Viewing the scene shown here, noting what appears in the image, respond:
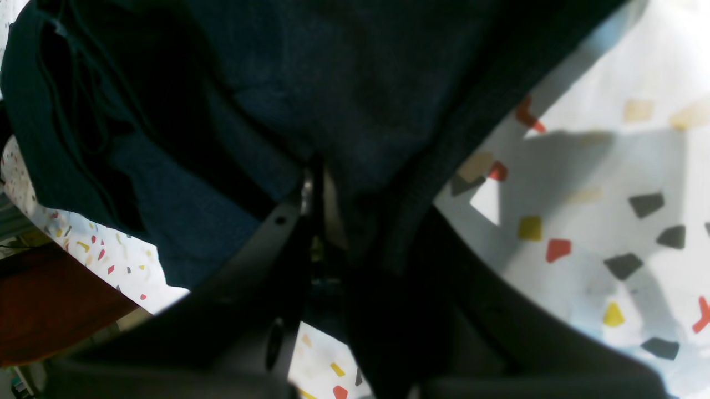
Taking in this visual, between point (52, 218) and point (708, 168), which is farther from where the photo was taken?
point (52, 218)

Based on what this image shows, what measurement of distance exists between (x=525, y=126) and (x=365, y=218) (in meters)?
0.053

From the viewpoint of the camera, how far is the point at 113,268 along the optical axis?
0.298 meters

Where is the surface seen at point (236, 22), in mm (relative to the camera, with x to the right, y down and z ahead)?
(-51, -76, 129)

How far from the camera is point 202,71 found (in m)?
0.142

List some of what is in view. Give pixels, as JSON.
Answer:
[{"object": "t-shirt", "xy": [343, 83]}]

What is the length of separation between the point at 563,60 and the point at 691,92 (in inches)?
1.11

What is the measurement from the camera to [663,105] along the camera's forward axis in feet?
0.234

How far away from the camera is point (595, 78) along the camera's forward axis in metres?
0.076

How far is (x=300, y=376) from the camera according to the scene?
18.7 centimetres

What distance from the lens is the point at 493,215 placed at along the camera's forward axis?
9.9 cm

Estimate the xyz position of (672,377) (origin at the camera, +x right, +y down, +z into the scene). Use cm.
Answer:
(9.3, 5.2, 8.6)

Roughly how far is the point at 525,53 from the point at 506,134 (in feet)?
0.072

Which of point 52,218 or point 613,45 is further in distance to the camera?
point 52,218

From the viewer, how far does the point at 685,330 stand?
8.2 centimetres

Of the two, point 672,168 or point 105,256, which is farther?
point 105,256

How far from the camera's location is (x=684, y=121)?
70 millimetres

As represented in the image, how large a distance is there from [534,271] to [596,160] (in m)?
0.038
